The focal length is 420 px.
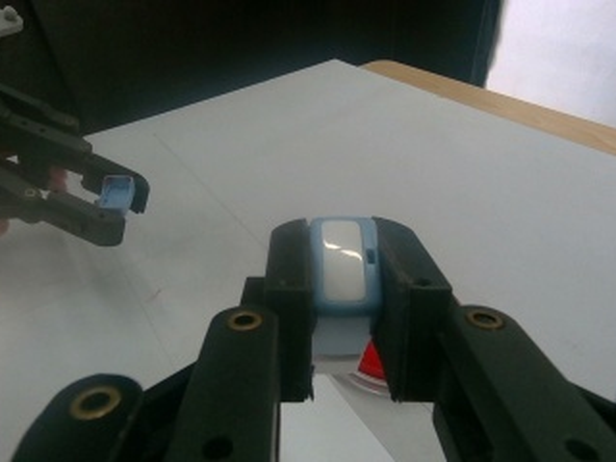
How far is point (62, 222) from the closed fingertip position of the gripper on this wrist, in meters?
0.171

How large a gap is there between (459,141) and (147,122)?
34.6 centimetres

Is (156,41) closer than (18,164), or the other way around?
(18,164)

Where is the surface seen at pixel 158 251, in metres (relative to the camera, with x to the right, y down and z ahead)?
(-0.110, 0.015, 0.308)

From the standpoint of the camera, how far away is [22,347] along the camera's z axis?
24.8 cm

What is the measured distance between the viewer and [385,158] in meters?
0.386

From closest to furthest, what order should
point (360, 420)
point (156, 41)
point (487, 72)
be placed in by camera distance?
point (360, 420)
point (156, 41)
point (487, 72)

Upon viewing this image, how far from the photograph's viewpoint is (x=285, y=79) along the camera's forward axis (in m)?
0.555

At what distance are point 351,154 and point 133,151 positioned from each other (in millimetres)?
226

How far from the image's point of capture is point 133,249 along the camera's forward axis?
31.2cm

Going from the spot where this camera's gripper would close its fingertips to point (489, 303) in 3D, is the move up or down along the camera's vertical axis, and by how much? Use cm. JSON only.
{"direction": "down", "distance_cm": 3.7}

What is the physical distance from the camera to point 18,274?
0.981 feet

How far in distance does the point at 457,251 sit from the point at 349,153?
0.156 metres

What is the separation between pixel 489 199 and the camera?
0.329 m

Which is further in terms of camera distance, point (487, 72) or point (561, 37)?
point (487, 72)

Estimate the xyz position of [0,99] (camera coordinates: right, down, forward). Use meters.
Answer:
(-0.174, -0.075, 0.232)

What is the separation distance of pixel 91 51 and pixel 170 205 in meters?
0.858

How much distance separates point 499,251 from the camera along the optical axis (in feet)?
0.929

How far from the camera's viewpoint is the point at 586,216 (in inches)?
11.98

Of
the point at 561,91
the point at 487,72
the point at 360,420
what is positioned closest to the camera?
the point at 360,420

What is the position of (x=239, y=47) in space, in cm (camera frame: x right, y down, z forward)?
(-18.2, -49.0, 110.8)

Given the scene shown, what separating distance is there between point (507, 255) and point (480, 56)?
119.2cm

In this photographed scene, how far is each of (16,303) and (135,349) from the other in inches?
4.11

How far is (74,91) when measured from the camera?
1.030m

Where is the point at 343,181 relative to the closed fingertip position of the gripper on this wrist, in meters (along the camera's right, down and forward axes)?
(0.024, -0.049, 0.249)

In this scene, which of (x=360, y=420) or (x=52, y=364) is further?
(x=52, y=364)

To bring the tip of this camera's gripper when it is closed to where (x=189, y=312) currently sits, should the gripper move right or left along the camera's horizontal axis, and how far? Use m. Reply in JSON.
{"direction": "left", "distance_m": 0.081}
